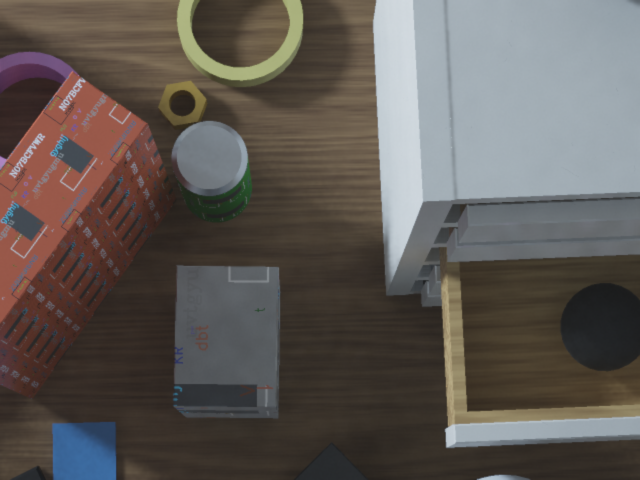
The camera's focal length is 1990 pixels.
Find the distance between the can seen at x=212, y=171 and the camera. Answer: Approx. 1.38 m.
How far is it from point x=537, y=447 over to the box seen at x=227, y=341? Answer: Approx. 0.28 m.
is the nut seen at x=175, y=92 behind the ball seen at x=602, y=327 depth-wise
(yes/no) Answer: Yes.
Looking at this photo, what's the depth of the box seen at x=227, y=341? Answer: Approx. 1.35 m.
